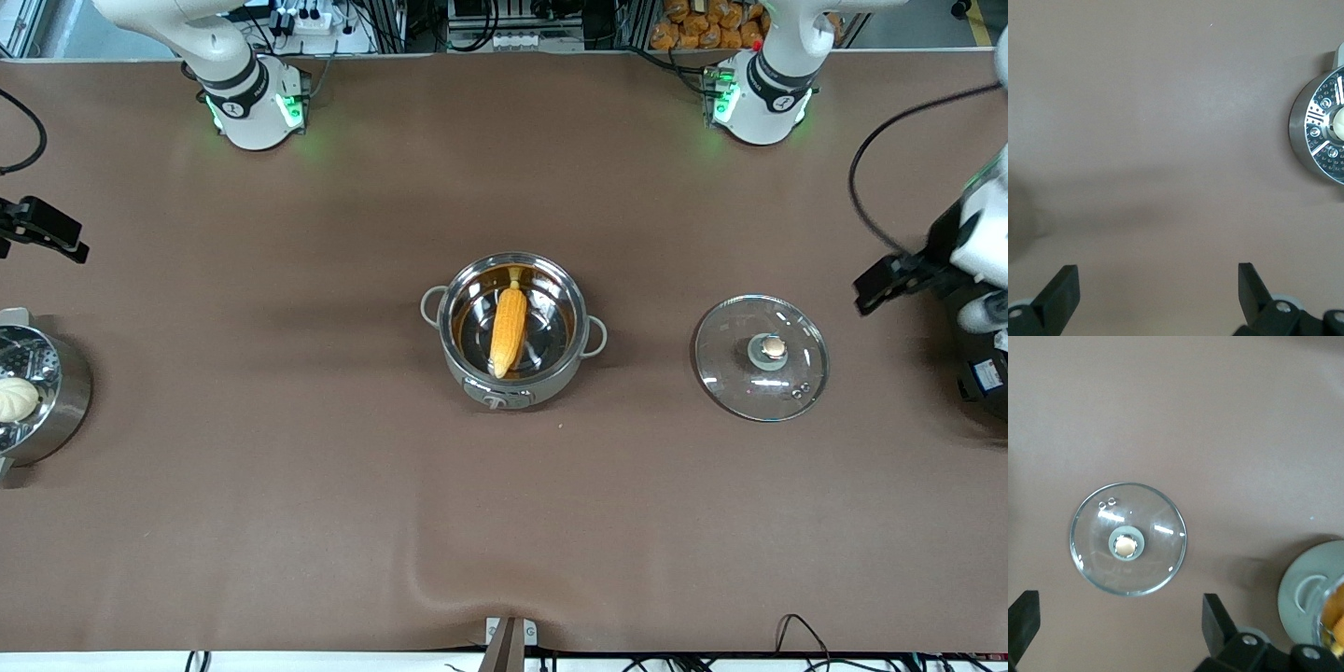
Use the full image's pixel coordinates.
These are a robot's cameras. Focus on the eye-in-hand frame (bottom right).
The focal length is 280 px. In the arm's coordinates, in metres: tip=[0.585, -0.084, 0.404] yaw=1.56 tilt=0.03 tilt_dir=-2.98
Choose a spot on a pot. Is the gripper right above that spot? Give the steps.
Pot: pixel (1308, 590)
Going straight down, the gripper lands at: (1135, 522)
Gap right in the image ≈ 0.297 m
Gap up in the image ≈ -0.110 m
Image right, in the arm's axes = (cos(yaw), sin(yaw)) = (cos(1.56), sin(1.56)) = (0.011, 1.000)
Image up, in the arm's axes = (-sin(yaw), cos(yaw)) = (-1.000, 0.011)
Move = gap right × image right + gap up × image up = 0.297 × (0.011, 1.000) + (-0.110) × (-1.000, 0.011) = (0.113, 0.296) m
Goal = tip + move = (0.585, -0.084) + (0.113, 0.296) = (0.698, 0.212) m
Length of the move = √(0.113² + 0.296²) = 0.317 m
Lined up (within 0.02 m)? 0.317 ≥ 0.02, so no
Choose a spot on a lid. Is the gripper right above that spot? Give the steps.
Lid: pixel (1151, 557)
Going straight down, the gripper lands at: (1135, 522)
Gap right in the image ≈ 0.031 m
Gap up in the image ≈ -0.076 m
Image right, in the arm's axes = (cos(yaw), sin(yaw)) = (cos(1.56), sin(1.56)) = (0.011, 1.000)
Image up, in the arm's axes = (-sin(yaw), cos(yaw)) = (-1.000, 0.011)
Move = gap right × image right + gap up × image up = 0.031 × (0.011, 1.000) + (-0.076) × (-1.000, 0.011) = (0.076, 0.030) m
Goal = tip + move = (0.585, -0.084) + (0.076, 0.030) = (0.661, -0.054) m
Length of the move = √(0.076² + 0.030²) = 0.082 m
Lined up (within 0.02 m)? 0.082 ≥ 0.02, so no
